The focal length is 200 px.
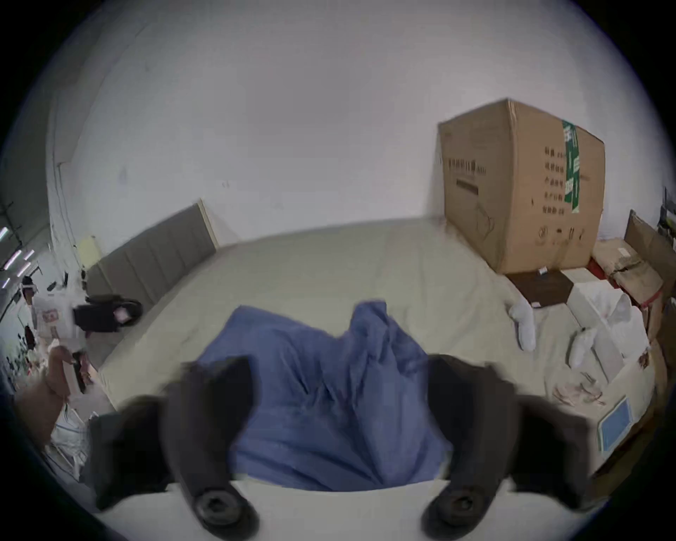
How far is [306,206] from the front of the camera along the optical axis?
1.075 metres

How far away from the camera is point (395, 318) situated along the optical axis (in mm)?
429

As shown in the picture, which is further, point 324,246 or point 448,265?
point 324,246

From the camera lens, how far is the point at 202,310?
1.973 feet

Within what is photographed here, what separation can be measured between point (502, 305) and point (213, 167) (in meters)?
1.532

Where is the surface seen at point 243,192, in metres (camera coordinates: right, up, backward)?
(-0.575, 0.475, -1.071)

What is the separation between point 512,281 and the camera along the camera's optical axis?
1.418ft

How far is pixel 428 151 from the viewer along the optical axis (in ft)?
2.709

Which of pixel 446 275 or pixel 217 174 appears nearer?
pixel 446 275

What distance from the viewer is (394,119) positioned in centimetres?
76.9

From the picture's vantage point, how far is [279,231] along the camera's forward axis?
1179 millimetres

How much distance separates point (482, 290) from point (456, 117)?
0.669 meters

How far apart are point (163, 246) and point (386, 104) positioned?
1.384 m

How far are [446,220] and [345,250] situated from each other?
1.817 ft

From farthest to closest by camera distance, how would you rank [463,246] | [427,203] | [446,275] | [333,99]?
[427,203] → [333,99] → [463,246] → [446,275]

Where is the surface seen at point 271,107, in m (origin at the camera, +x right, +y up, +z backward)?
(-0.351, 0.867, -0.792)

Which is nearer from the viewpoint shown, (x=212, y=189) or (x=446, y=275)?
(x=446, y=275)

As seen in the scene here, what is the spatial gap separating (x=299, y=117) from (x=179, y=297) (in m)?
1.058

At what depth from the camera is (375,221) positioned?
1046mm

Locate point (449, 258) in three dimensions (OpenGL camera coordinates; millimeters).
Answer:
(370, 41, -597)

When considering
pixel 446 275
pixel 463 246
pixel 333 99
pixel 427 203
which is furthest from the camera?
pixel 427 203

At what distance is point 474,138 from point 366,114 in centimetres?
55.0

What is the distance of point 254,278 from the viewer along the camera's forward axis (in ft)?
2.397
